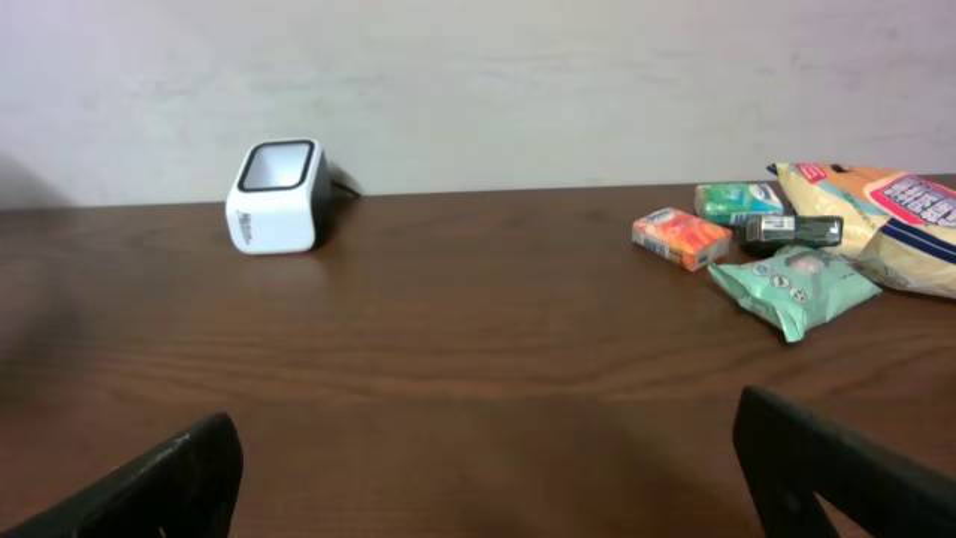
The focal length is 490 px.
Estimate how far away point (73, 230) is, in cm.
59.1
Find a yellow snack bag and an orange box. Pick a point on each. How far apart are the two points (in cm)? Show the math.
Yellow snack bag: pixel (894, 206), depth: about 40.9 cm
Orange box: pixel (678, 236), depth: about 42.8 cm
Offset across the image: about 17.8 cm
Depth offset = 42.8 - 40.9 = 1.9 cm
Distance = sqrt(offset across the image^2 + depth offset^2) = sqrt(17.8^2 + 1.9^2) = 17.9 cm
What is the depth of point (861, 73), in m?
0.515
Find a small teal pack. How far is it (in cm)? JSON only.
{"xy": [728, 202], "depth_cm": 47.4}
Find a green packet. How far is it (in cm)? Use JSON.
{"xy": [798, 289], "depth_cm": 34.9}
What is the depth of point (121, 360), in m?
0.378
